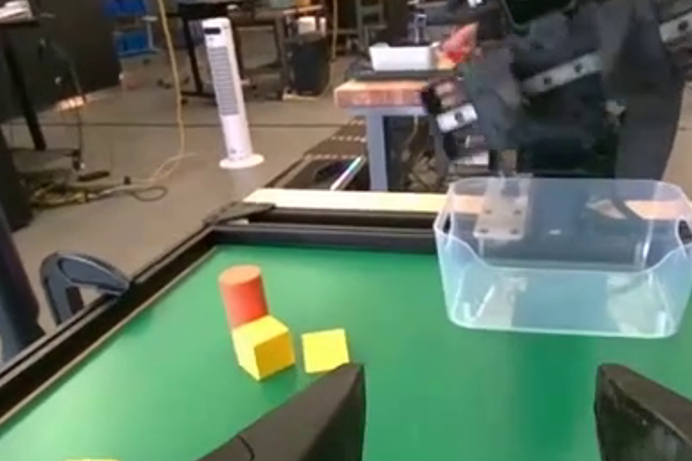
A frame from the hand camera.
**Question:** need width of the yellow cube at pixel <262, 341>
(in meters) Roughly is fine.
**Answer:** 0.04 m.

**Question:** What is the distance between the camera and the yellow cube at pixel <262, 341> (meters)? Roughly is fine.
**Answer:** 0.40 m.

